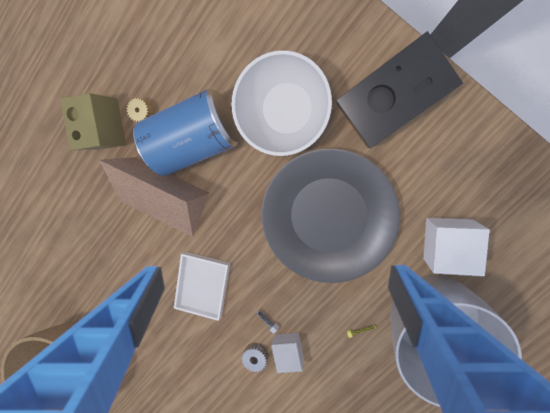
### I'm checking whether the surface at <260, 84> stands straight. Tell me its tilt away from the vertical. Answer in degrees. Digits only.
36

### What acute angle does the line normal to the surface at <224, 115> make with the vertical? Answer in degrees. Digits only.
90

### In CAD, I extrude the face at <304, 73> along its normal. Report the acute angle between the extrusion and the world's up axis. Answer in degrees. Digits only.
60

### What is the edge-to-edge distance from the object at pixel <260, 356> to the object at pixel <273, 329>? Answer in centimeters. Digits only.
3

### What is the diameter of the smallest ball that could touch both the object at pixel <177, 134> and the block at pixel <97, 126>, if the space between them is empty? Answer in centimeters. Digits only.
5

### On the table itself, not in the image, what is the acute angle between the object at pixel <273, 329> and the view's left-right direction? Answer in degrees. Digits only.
44

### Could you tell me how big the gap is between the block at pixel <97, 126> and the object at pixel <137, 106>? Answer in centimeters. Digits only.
2

